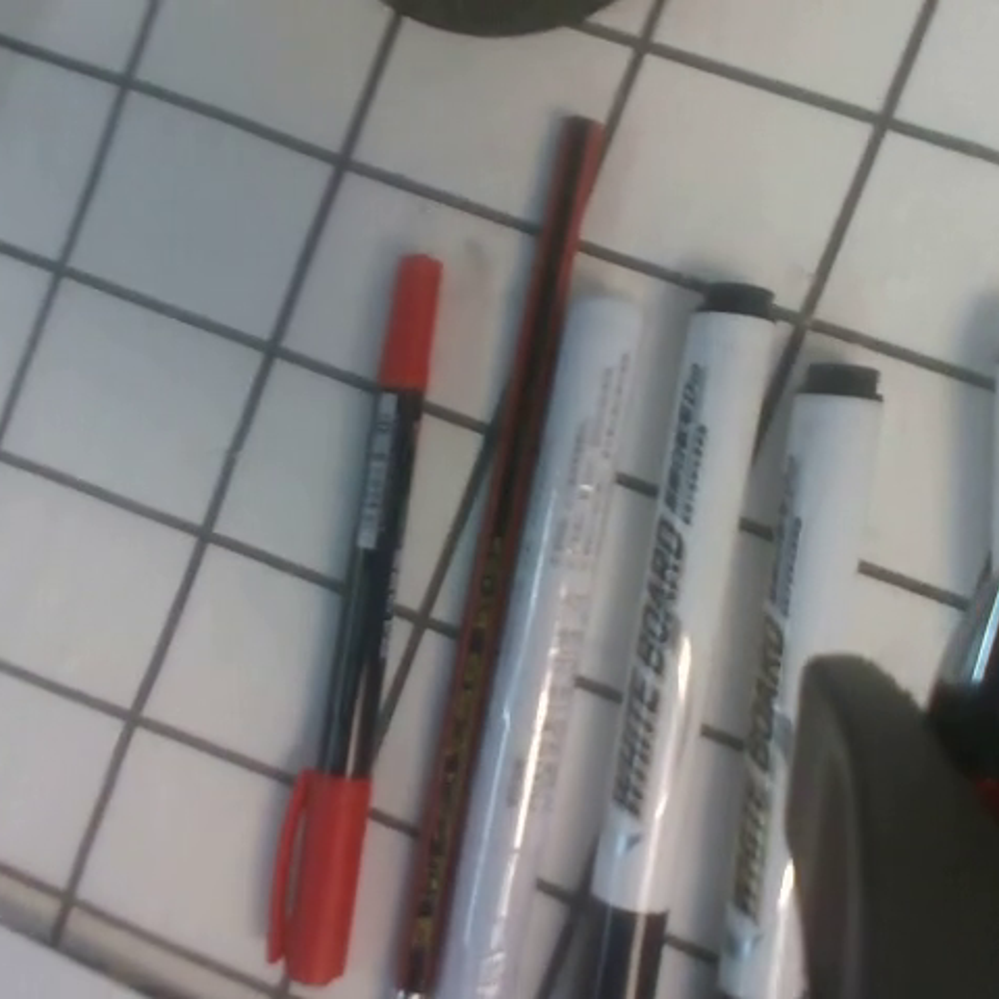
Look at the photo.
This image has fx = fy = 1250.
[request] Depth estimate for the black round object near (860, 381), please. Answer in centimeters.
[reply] 22.5 centimeters.
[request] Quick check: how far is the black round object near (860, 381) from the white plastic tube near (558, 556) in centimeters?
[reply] 6.2 centimeters.
